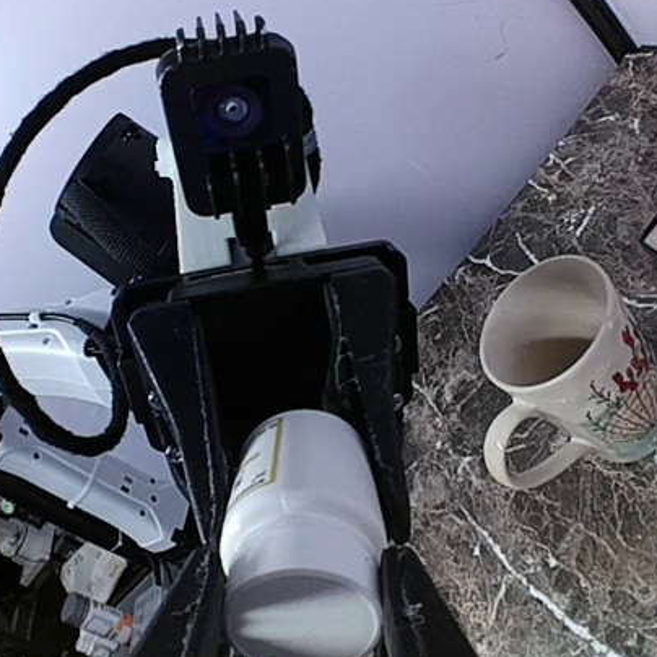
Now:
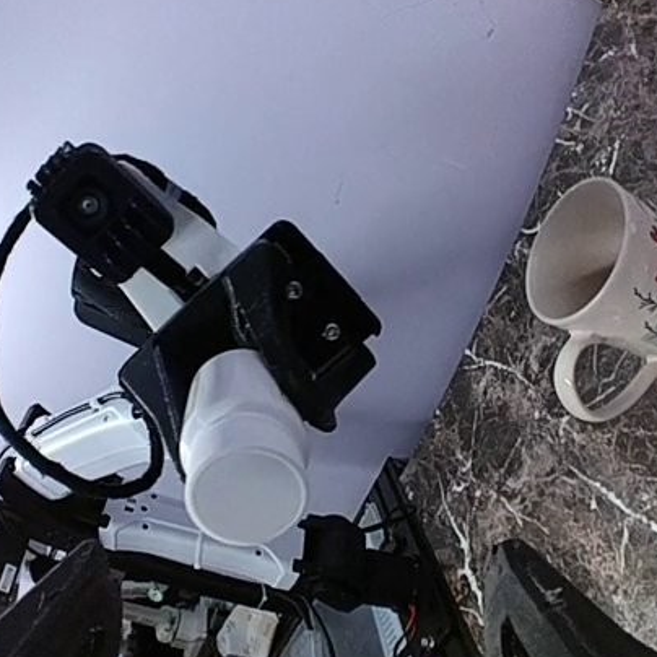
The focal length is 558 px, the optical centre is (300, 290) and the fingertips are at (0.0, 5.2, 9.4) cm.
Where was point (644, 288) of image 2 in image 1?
[600, 383]
